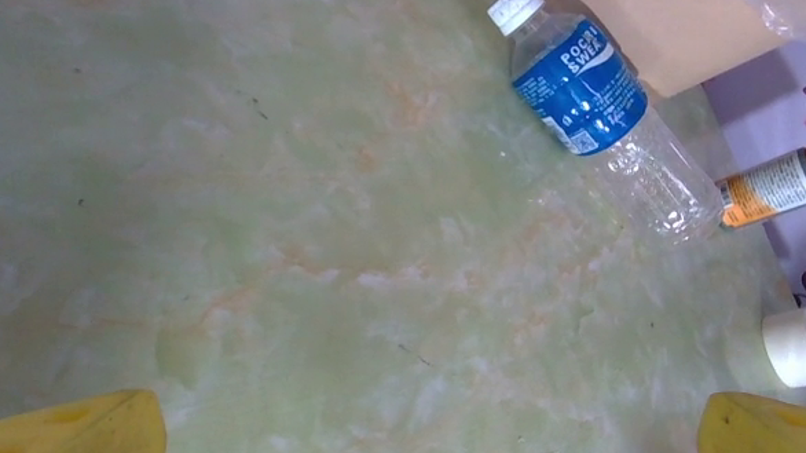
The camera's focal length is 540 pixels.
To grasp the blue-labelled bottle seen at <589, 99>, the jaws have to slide right.
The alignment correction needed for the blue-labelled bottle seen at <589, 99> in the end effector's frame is 0.093 m to the right and 0.025 m down.
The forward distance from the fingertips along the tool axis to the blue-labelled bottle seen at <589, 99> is 0.250 m.
